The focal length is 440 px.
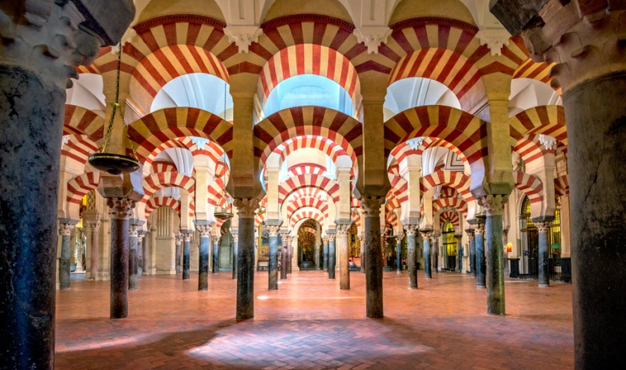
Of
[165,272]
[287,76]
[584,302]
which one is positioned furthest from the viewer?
[165,272]

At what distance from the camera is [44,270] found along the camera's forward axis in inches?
82.7

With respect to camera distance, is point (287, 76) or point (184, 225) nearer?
point (287, 76)

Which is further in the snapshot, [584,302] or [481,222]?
[481,222]

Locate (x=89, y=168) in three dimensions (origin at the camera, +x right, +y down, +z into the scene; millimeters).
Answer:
(-7884, -593, 15531)

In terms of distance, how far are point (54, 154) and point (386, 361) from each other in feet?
12.2

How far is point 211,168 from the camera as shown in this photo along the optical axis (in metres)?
13.6

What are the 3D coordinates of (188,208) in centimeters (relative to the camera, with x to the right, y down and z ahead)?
(-450, 83, 1584)

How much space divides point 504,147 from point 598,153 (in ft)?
19.1

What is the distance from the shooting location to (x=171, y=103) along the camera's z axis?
1126 centimetres

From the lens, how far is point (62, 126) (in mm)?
2371

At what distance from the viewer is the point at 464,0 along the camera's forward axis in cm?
763

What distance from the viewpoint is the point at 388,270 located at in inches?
1048

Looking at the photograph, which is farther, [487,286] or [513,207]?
[513,207]

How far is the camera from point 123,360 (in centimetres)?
469

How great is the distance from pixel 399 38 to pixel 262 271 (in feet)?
68.3

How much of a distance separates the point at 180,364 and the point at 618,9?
458 cm

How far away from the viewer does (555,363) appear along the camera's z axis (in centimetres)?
445

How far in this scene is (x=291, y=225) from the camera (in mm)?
23000

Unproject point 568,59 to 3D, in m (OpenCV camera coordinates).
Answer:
(1.30, -0.64, 2.25)

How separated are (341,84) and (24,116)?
716 cm

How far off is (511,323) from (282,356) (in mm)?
3924

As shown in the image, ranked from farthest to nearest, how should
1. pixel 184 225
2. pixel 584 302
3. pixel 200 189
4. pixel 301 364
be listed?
pixel 184 225 → pixel 200 189 → pixel 301 364 → pixel 584 302
